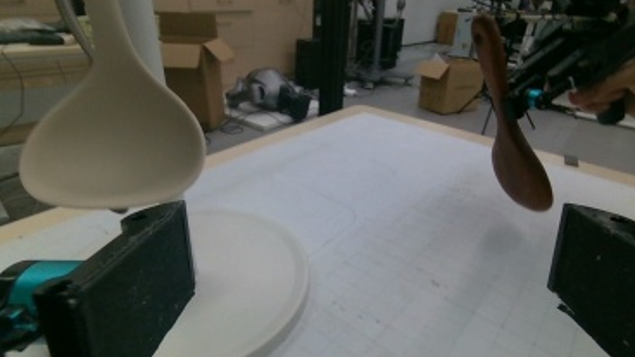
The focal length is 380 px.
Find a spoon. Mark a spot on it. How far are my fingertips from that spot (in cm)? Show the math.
Where the fingertips would meet: pixel (365, 220), depth ≈ 11.4 cm
Spoon: pixel (116, 149), depth ≈ 19.5 cm
Forward = object depth - fingertip depth = 19.5 - 11.4 = 8.1 cm
Right of the fingertips ≈ -12.3 cm
Down from the fingertips ≈ -3.2 cm
Distance = √(forward² + right² + down²) = √(8.1² + (-12.3)² + (-3.2)²) = 15.1 cm
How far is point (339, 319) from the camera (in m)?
0.30
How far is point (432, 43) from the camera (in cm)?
544.3
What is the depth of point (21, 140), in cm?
208.1
